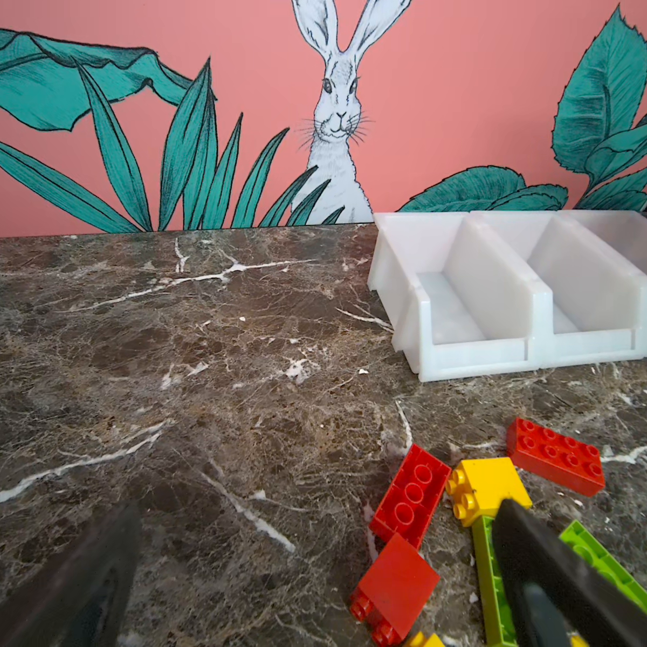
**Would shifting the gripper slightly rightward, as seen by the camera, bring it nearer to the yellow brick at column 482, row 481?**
yes

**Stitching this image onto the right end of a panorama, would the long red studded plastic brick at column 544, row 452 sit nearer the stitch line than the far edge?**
no

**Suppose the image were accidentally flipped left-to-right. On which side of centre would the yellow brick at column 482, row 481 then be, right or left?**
left

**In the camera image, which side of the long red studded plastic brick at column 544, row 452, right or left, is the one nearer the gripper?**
left

